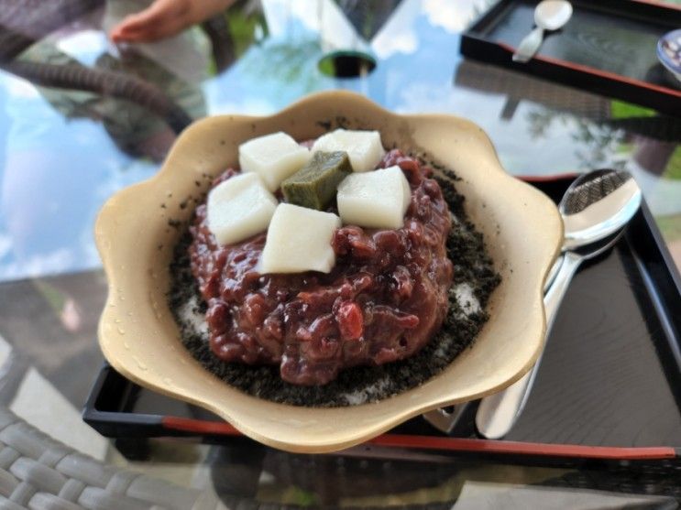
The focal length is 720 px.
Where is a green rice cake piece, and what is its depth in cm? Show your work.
Position in the image: (317, 180)
Edges: (289, 202), (347, 157)
Apparent size = √((347 - 289)² + (202 - 157)²) = 73 px
True size ≈ 2.9 cm
Distance from the camera = focal length × true size / apparent size = 720 × 2.9 / 73 = 28.6 cm
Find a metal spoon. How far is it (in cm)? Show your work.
Position in the image: (584, 241)
Edges: (488, 437), (617, 171)
Apparent size = √((617 - 488)² + (437 - 171)²) = 296 px
True size ≈ 13.7 cm
Distance from the camera = focal length × true size / apparent size = 720 × 13.7 / 296 = 33.3 cm
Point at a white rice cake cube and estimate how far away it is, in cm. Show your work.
Position in the image: (299, 241)
Edges: (260, 262), (339, 219)
Apparent size = √((339 - 260)² + (262 - 219)²) = 90 px
True size ≈ 3.4 cm
Distance from the camera = focal length × true size / apparent size = 720 × 3.4 / 90 = 27.2 cm
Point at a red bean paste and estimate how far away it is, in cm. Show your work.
Position in the image: (336, 302)
Edges: (208, 324), (450, 262)
Apparent size = √((450 - 208)² + (324 - 262)²) = 250 px
True size ≈ 9.4 cm
Distance from the camera = focal length × true size / apparent size = 720 × 9.4 / 250 = 27.1 cm
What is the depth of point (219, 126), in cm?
35.0
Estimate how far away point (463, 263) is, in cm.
31.2
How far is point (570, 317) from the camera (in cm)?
31.6
